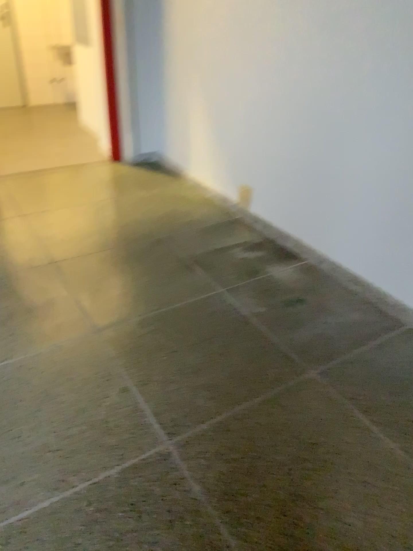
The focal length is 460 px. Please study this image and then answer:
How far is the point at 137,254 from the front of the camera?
2703mm

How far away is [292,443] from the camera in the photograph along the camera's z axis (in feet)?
5.22

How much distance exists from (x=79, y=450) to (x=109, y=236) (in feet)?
5.14

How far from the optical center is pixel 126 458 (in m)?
1.52

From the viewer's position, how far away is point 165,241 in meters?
2.85

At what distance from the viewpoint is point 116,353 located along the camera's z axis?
1963mm

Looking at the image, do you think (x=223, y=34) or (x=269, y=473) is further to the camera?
(x=223, y=34)

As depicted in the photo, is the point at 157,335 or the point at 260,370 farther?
the point at 157,335

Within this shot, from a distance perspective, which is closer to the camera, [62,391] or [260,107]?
[62,391]

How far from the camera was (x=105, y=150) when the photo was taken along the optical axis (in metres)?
4.18

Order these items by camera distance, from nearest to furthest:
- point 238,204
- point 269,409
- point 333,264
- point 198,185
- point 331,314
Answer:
point 269,409, point 331,314, point 333,264, point 238,204, point 198,185

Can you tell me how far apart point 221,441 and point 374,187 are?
1.37m

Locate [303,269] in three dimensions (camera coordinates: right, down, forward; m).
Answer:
(0.56, 0.00, 2.62)

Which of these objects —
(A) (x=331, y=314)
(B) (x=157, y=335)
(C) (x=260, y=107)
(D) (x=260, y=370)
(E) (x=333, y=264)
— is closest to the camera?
(D) (x=260, y=370)

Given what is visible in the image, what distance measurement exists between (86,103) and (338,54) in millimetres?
2856

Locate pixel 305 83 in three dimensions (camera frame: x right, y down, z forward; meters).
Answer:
(0.52, -0.97, 2.38)

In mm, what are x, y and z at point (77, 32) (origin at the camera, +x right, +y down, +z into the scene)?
(-1117, -2066, 3973)

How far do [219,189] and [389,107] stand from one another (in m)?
1.51

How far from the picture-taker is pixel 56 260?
2.60 m

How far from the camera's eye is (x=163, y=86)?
12.0ft

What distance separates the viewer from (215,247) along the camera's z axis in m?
2.81

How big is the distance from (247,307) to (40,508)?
1263mm

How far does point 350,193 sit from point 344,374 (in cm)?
93
